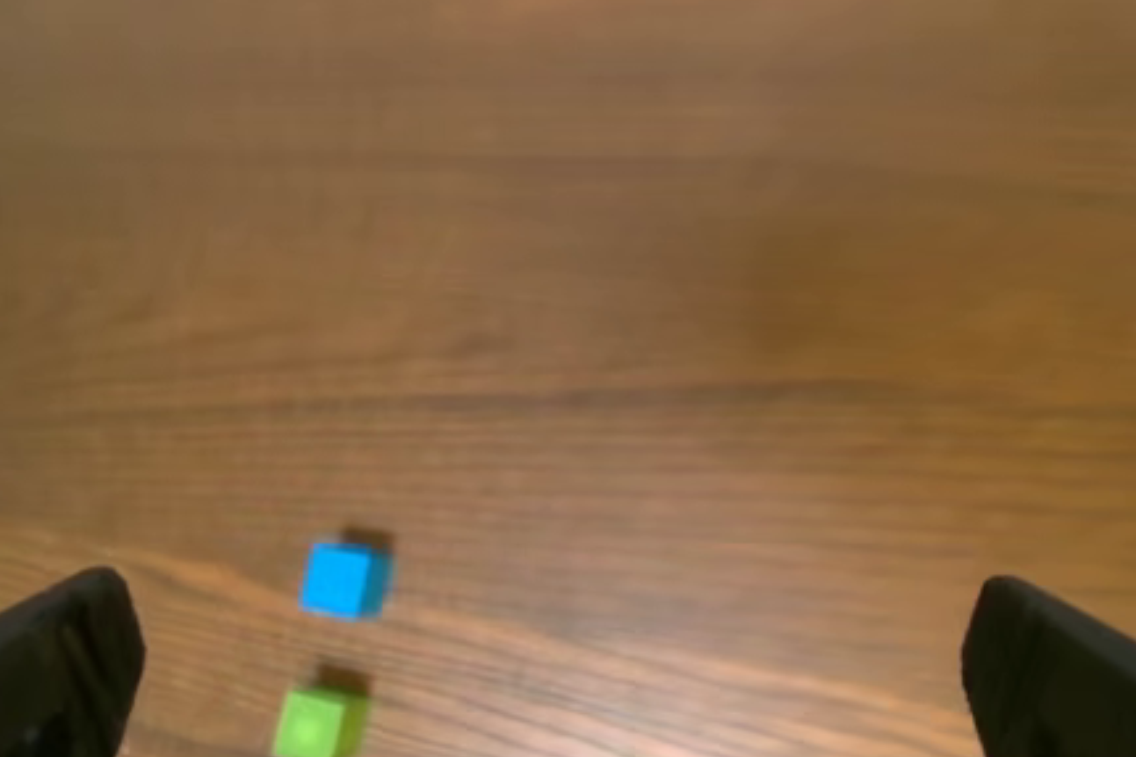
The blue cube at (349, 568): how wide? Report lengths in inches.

About 1.3 inches

